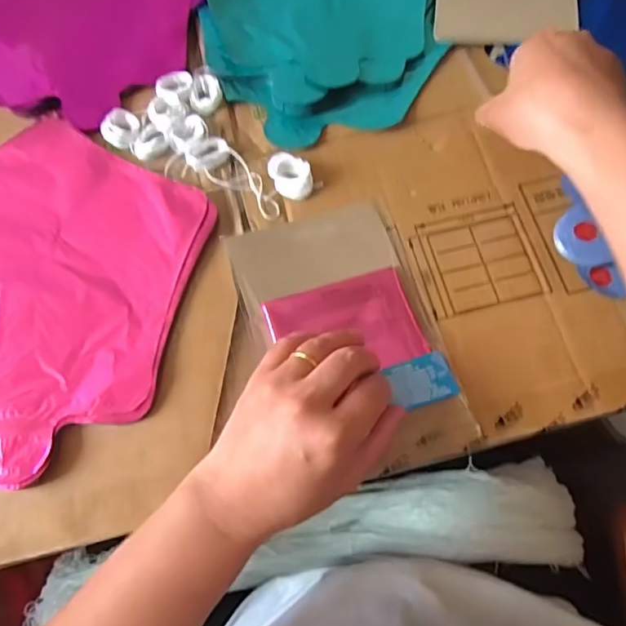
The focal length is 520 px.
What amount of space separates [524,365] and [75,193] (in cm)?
34.6

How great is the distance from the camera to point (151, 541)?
10.56 inches

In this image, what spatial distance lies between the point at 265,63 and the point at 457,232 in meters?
0.213

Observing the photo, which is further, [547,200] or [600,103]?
[547,200]

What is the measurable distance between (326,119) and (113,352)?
0.240 m

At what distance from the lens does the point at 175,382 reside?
344 mm

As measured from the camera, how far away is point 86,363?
1.120 ft

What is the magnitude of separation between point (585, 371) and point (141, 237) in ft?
1.043

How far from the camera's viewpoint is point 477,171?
395mm

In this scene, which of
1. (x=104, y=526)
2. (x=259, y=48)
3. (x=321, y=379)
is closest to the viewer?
(x=321, y=379)

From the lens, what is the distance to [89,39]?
452 mm

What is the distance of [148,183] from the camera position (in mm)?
385

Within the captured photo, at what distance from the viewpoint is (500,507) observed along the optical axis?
19.12 inches

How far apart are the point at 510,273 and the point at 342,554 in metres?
0.299

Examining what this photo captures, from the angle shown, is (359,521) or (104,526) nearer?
(104,526)

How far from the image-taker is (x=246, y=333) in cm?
35.4

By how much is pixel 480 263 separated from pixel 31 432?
31.8cm

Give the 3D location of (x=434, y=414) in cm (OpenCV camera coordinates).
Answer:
(7.7, 6.4, 33.5)

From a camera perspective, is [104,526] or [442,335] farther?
[442,335]

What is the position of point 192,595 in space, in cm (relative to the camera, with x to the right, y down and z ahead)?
(-6.1, 14.2, 26.7)

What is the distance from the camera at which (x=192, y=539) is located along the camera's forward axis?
26.5cm

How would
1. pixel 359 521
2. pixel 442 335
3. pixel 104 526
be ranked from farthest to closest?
1. pixel 359 521
2. pixel 442 335
3. pixel 104 526

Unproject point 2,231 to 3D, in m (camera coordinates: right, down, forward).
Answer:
(-0.229, -0.061, 0.376)
